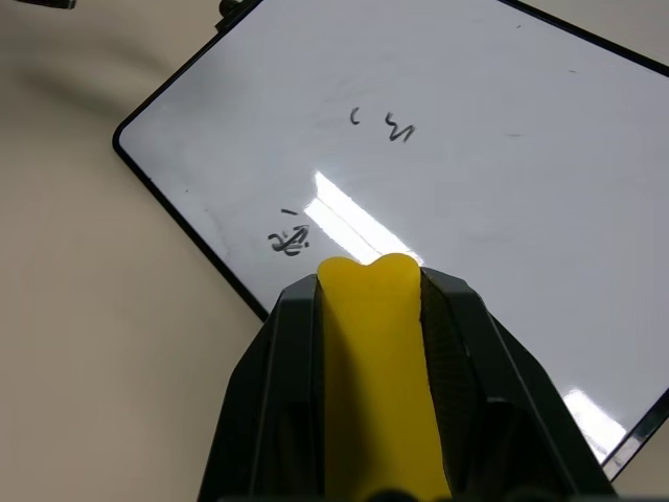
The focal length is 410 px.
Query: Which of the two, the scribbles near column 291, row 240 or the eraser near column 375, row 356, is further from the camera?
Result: The scribbles lies farther out.
